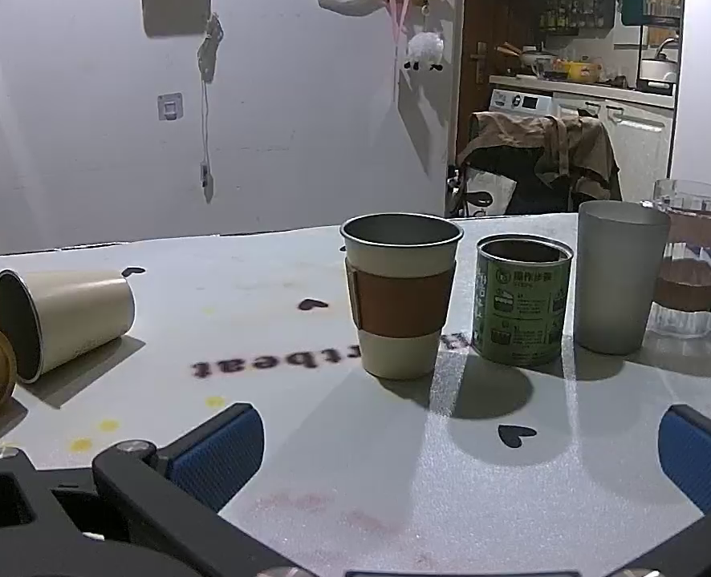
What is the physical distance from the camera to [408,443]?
0.350m

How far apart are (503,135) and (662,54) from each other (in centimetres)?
126.7

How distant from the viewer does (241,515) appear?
0.291 m

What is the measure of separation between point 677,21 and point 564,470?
7.278 feet

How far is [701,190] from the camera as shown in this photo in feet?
1.526

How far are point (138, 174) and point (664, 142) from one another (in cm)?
182.5

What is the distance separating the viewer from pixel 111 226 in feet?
4.201

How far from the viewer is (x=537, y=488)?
0.304m

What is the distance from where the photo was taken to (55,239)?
4.108 ft

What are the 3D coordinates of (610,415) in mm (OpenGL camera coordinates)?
(166, -86, -366)

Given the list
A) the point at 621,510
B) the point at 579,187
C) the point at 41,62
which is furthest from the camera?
the point at 579,187

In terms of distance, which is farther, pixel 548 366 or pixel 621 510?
pixel 548 366

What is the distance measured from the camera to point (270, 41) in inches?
48.27

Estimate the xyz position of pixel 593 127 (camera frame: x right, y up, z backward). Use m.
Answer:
(0.608, 0.420, -1.430)

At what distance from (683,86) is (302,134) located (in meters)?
1.444

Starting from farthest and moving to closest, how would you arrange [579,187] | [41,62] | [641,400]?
[579,187] > [41,62] > [641,400]

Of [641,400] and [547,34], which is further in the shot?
[547,34]

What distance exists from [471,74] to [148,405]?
342.6 centimetres

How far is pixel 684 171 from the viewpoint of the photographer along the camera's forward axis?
190.3 centimetres

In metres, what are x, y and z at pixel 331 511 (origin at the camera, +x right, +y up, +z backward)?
(-0.015, -0.114, -0.294)

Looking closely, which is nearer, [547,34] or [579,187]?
[579,187]

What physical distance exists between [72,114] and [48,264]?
2.234 ft

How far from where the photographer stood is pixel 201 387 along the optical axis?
0.411 meters
